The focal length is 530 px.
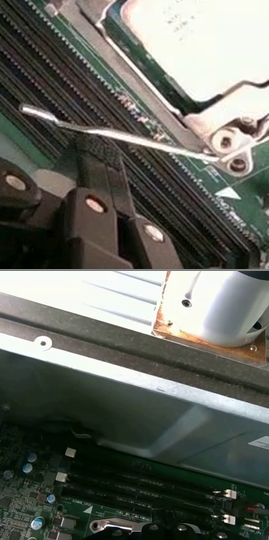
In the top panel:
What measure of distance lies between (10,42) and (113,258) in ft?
0.34

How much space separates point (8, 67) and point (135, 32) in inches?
1.93

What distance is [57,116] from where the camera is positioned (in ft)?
0.62

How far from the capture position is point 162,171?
0.19 meters

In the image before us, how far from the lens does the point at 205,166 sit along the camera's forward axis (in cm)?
19.0

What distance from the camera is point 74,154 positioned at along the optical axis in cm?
15.0

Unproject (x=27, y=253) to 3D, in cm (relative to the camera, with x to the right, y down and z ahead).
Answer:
(-2.3, 2.5, 11.1)

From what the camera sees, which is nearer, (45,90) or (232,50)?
(232,50)

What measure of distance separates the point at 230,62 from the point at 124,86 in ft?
0.12

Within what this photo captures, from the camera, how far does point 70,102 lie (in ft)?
0.61

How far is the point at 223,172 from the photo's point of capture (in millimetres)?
190

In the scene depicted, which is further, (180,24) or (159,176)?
(159,176)

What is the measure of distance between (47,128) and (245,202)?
0.246 feet

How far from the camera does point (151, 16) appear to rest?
15.7 cm

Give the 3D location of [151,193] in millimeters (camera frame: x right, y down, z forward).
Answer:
(6, 22, 198)

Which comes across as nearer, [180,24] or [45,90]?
[180,24]

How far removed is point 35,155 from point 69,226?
0.10 metres

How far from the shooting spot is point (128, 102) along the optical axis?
0.18 meters

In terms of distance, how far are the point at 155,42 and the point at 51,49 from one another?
0.04 metres

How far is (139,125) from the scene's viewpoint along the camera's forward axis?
0.19 metres

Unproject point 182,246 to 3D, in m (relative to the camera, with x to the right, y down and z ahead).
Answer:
(0.018, 0.044, 0.208)
